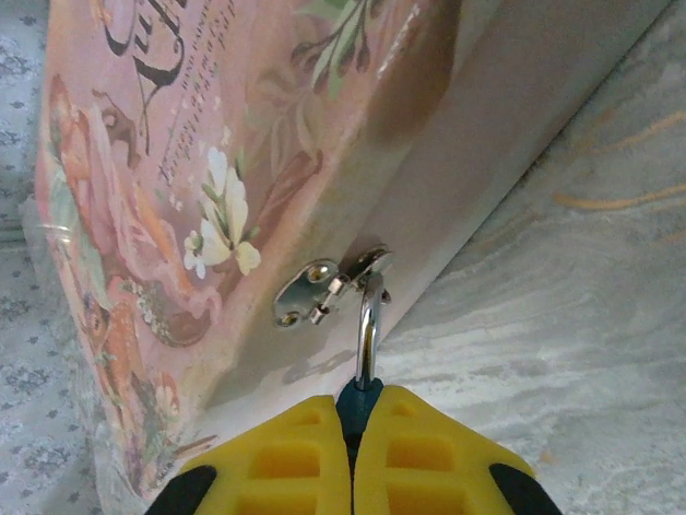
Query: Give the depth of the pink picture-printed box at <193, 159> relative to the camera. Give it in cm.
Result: 10.9 cm.
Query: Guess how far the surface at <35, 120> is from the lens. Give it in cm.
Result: 54.5 cm.
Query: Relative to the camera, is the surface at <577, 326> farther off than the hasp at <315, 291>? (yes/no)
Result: Yes.
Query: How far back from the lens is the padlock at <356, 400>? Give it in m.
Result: 0.087 m.
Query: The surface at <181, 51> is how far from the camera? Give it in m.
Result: 0.108 m.
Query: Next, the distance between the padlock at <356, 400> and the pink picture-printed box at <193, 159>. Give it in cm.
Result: 7.2 cm.
